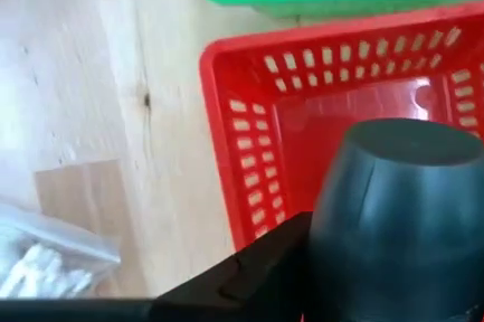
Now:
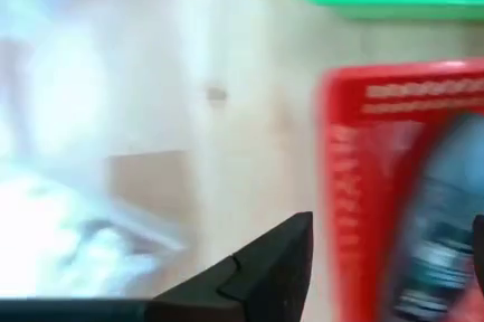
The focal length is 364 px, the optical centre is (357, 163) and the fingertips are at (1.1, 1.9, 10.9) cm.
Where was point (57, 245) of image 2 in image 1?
out of view
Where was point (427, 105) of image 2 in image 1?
[343, 75]
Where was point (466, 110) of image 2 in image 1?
[387, 77]
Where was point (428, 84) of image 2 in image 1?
[329, 50]
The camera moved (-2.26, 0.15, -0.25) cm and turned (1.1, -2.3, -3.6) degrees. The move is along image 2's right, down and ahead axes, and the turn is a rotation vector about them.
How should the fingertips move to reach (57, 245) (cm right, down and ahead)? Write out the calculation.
Match in image 1: out of view, so can't triangulate
Estimated depth ≈ 17.7 cm
Right of the camera ≈ -14.8 cm
Down from the camera ≈ 4.0 cm
From the fingertips = (right, down, depth) − fingertips = (-14.8, 4.0, 17.7) − (1.1, 1.9, 10.9) = (-15.9, 2.1, 6.8) cm
Between the fingers? no
